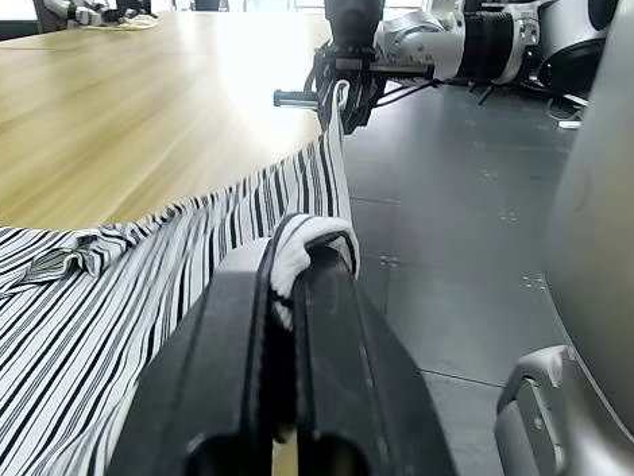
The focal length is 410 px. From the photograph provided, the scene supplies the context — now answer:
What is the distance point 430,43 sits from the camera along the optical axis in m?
0.38

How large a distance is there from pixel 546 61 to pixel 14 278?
486mm

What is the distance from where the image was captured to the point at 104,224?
386 millimetres

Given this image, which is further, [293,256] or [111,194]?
[111,194]

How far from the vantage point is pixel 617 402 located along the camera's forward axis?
216 mm

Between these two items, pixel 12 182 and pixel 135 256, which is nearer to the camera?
pixel 135 256

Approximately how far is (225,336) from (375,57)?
0.33 metres

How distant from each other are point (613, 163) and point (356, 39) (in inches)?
8.09

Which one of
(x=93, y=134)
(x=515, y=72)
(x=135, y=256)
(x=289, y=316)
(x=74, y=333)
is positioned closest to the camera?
(x=289, y=316)

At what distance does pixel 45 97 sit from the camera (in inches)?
29.57

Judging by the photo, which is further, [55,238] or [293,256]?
[55,238]

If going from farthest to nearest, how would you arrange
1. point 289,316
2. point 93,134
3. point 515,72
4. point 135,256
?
point 93,134 → point 515,72 → point 135,256 → point 289,316

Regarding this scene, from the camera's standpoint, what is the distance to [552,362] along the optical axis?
279 mm

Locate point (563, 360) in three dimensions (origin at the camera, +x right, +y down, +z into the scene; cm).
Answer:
(15.9, 7.9, 27.5)

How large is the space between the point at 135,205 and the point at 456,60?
1.153ft

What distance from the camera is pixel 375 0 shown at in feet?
1.02

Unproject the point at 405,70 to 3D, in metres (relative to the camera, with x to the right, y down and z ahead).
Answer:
(0.076, -0.146, 0.357)

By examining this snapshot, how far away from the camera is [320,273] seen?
0.07m

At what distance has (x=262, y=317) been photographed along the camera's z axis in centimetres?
6.6

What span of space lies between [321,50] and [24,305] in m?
0.30

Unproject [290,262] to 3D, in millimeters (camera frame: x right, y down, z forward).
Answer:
(-5, 5, 77)

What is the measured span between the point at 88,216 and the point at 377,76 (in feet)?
1.00

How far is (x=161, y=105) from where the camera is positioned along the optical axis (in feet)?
2.42
